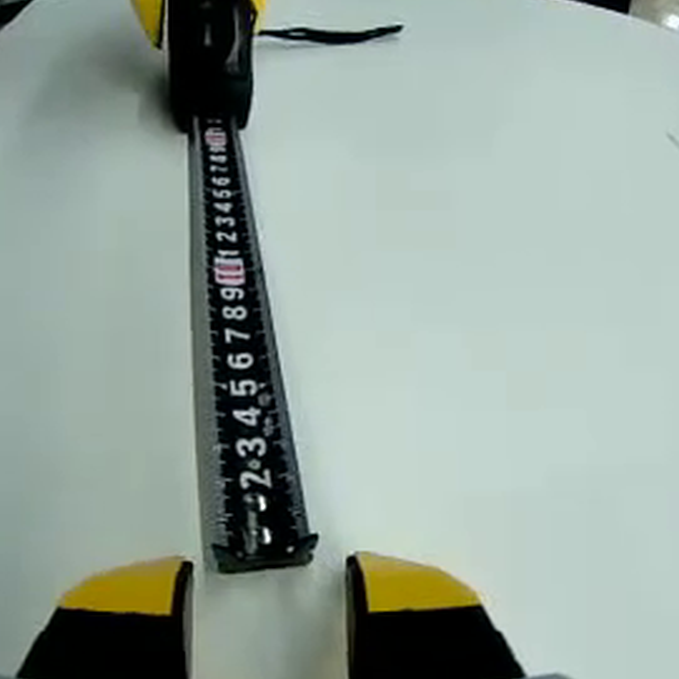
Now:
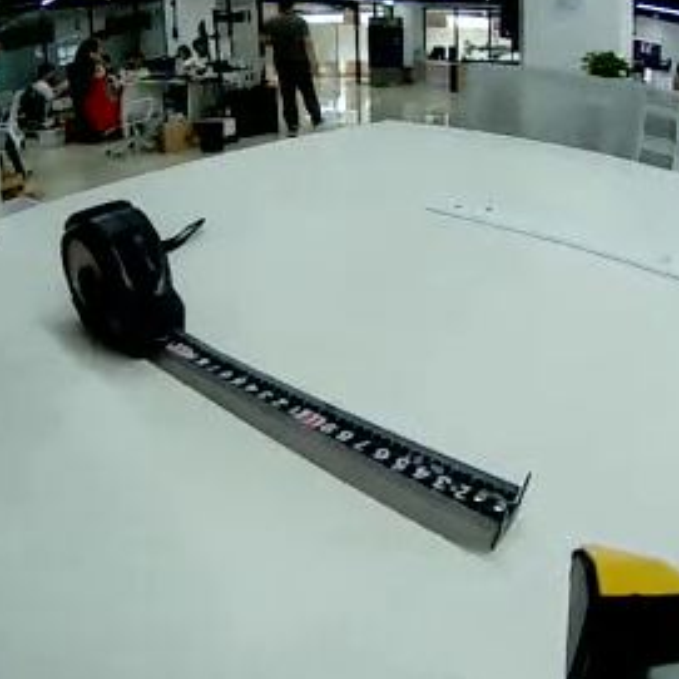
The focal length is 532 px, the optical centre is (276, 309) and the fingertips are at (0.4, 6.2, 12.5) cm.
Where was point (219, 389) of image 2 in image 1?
[199, 192]
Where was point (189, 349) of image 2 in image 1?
[223, 141]
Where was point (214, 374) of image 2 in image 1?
[211, 175]
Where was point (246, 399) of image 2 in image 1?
[205, 216]
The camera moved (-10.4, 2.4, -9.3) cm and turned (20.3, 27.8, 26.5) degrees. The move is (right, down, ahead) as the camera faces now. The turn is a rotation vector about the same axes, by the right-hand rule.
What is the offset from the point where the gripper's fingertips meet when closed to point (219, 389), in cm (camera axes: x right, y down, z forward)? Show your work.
In image 1: (199, 192)
Lens distortion: small
Corrected for the turn = (199, 192) rotated by (-20.3, -27.8, -26.5) degrees = (-114, 504)
Parallax in x = -114 - 219 = -333 px
Pixels from centre = -114 - 276 = -390 px
Depth = (focal length * move right - pixels from centre * move ahead) / parallax = (532 * (-10.4) - (-390) * (-9.3)) / (-333) = (-5532.8 - 3627) / (-333) = -9159.8 / (-333) = 27.5 cm
Right of the camera = (x - centre x) * depth / focal length = (219 - 276) * 27.5 / 532 = -2.9 cm
Down from the camera = (y - centre y) * depth / focal length = (389 - 309) * 27.5 / 532 = 4.1 cm
From the fingertips = (right, down, depth) - fingertips = (-2.9, 4.1, 27.5) - (0.4, 6.2, 12.5) = (-3.3, -2.1, 15.0) cm
Is that point where the fingertips would close? no
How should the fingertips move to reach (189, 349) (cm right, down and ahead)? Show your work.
In image 1: (223, 141)
Lens distortion: small
Corrected for the turn = (223, 141) rotated by (-20.3, -27.8, -26.5) degrees = (-101, 433)
Parallax in x = -101 - 189 = -290 px
Pixels from centre = -101 - 276 = -377 px
Depth = (focal length * move right - pixels from centre * move ahead) / parallax = (532 * (-10.4) - (-377) * (-9.3)) / (-290) = (-5532.8 - 3506.1) / (-290) = -9038.9 / (-290) = 31.2 cm
Right of the camera = (x - centre x) * depth / focal length = (189 - 276) * 31.2 / 532 = -5.1 cm
Down from the camera = (y - centre y) * depth / focal length = (349 - 309) * 31.2 / 532 = 2.3 cm
From the fingertips = (right, down, depth) - fingertips = (-5.1, 2.3, 31.2) - (0.4, 6.2, 12.5) = (-5.5, -3.9, 18.7) cm
Is that point where the fingertips would close? no
